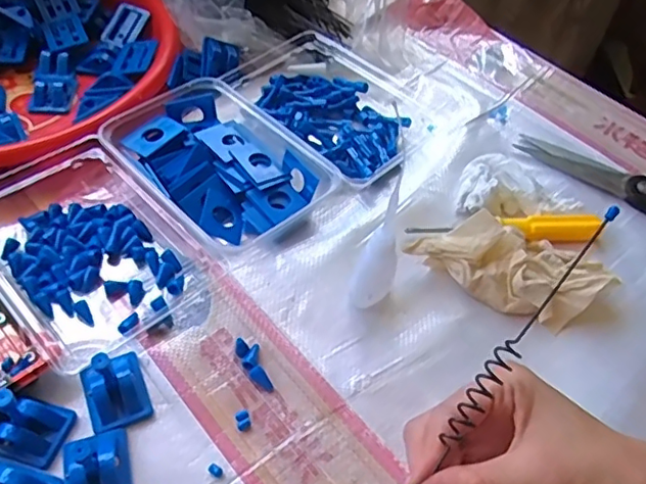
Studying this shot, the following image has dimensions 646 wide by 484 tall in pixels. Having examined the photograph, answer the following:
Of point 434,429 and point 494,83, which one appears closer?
point 434,429

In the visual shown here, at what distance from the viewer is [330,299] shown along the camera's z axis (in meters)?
0.408

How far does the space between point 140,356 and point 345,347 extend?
13.0 cm

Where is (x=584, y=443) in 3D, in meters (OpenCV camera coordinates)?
(0.121, 0.093, 0.273)

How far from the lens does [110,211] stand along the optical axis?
43.7 cm

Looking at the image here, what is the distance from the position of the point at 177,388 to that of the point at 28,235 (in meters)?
0.166

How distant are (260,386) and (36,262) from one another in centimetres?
18.0

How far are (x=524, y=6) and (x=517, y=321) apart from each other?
129.7 centimetres

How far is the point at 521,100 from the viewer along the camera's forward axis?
0.563 meters

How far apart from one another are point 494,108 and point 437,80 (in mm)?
64

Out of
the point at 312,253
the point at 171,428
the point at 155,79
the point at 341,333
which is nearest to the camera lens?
the point at 171,428

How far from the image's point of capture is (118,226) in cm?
42.7

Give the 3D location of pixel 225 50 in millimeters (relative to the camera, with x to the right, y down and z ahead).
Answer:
(-89, -175, 539)

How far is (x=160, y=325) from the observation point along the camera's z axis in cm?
38.8

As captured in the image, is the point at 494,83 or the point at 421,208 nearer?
the point at 421,208

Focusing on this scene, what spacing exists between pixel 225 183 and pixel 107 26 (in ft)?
0.836

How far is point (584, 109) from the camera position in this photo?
1.826 feet

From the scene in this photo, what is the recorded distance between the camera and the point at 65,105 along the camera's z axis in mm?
523

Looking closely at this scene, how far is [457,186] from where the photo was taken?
0.471 m

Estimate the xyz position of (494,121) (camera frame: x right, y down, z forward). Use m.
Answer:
(0.156, -0.110, 0.538)

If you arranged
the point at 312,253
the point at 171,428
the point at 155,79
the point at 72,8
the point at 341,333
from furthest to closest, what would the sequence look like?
1. the point at 72,8
2. the point at 155,79
3. the point at 312,253
4. the point at 341,333
5. the point at 171,428

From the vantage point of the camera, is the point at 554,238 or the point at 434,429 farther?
the point at 554,238

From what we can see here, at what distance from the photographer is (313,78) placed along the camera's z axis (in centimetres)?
53.9
